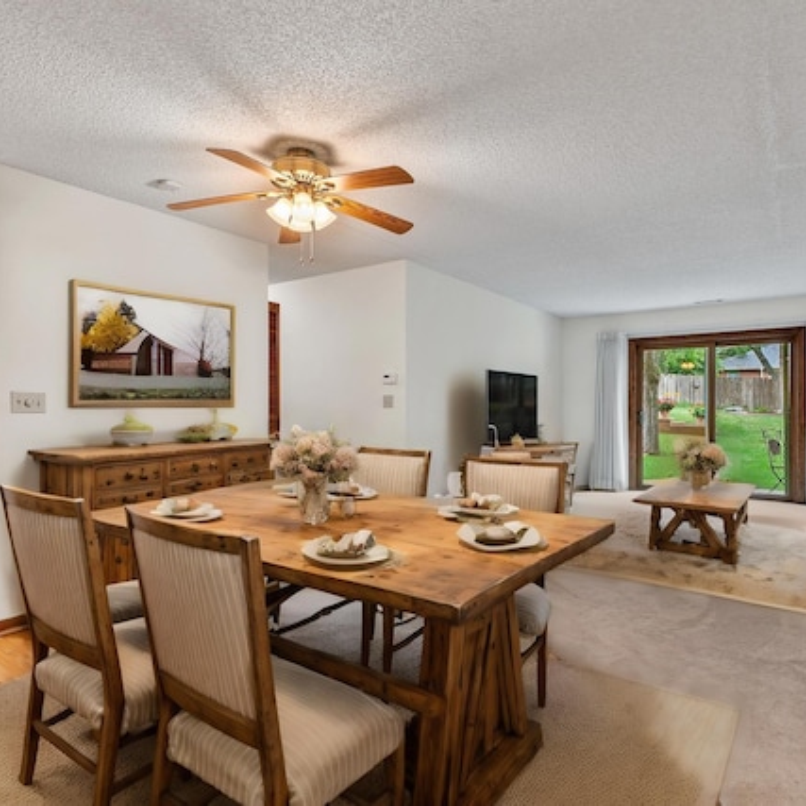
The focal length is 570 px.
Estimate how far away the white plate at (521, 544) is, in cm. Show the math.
Edge pixels: (457, 537), (545, 540)
Real size: about 27.8 cm
Size in the image = sqrt((545 - 457)^2 + (540 - 537)^2) = 88 px
Distance = focal length * real size / size in the image = 570 * 27.8 / 88 = 180.1 cm
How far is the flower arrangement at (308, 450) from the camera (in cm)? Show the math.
Edge pixels: (272, 449), (357, 459)
Real size: about 30.9 cm
Size in the image = sqrt((357 - 272)^2 + (459 - 449)^2) = 86 px
Distance = focal length * real size / size in the image = 570 * 30.9 / 86 = 204.8 cm
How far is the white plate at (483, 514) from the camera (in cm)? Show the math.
Edge pixels: (437, 511), (518, 511)
Real size: about 31.8 cm
Size in the image = 518 - 437 = 81 px
Distance = focal length * real size / size in the image = 570 * 31.8 / 81 = 223.8 cm
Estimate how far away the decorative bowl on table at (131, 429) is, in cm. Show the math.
Edge pixels: (110, 430), (152, 430)
Real size: about 25.4 cm
Size in the image = 152 - 110 = 42 px
Distance = focal length * real size / size in the image = 570 * 25.4 / 42 = 344.7 cm
